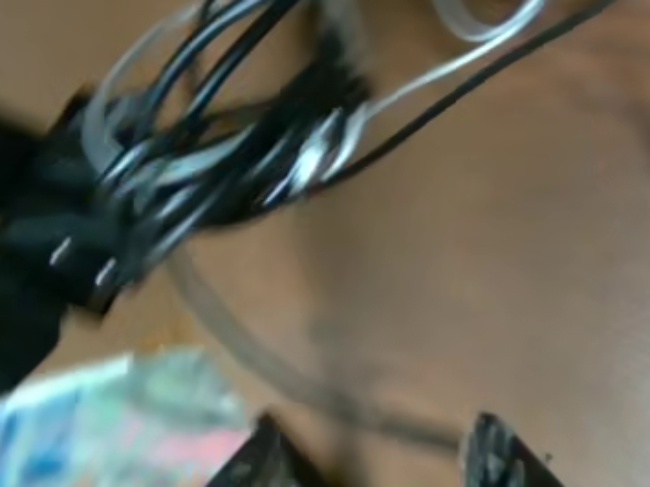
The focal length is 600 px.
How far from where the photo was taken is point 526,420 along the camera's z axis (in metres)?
0.291

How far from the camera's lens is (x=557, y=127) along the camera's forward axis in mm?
238

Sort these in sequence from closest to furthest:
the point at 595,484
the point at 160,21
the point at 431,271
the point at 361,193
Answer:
the point at 595,484 → the point at 431,271 → the point at 361,193 → the point at 160,21

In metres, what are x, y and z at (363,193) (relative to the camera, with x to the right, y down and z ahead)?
(0.026, -0.033, 0.393)

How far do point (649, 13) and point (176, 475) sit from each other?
112.2 cm

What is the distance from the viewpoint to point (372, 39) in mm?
345

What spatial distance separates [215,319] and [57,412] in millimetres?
350

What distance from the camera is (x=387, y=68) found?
1.109 ft

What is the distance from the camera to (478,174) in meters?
0.287

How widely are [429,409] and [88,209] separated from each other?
0.239 metres

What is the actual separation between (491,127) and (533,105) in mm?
28

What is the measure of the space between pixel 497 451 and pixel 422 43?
263mm

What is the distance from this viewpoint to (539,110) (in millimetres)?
244

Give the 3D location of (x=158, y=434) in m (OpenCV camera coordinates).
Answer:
(-0.296, 0.343, 1.071)

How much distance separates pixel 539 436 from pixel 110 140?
0.242 m

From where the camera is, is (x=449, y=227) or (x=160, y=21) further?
(x=160, y=21)

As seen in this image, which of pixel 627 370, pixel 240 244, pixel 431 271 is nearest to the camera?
pixel 627 370

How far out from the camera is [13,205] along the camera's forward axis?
26.1cm

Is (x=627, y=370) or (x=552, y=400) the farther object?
(x=552, y=400)

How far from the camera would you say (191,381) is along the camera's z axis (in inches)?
42.32

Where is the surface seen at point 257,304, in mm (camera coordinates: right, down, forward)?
(-72, 67, 652)

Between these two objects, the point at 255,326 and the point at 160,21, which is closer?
the point at 255,326

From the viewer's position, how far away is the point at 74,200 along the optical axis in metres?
0.251
